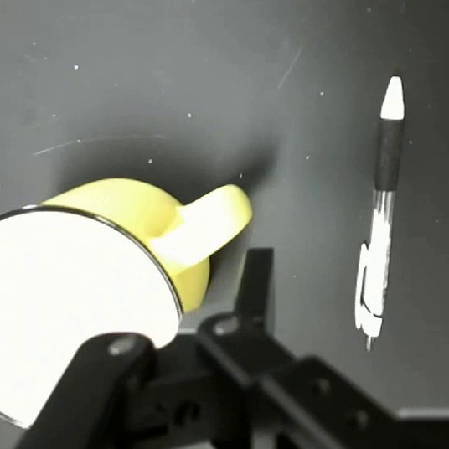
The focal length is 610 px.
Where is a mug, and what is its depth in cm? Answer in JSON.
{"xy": [83, 267], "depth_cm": 22.9}
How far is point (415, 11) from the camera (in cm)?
28.6
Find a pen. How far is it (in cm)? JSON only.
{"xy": [374, 263], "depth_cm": 31.8}
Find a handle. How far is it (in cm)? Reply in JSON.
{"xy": [214, 219], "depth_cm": 24.3}
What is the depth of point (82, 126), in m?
0.30
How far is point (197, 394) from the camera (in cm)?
11.3
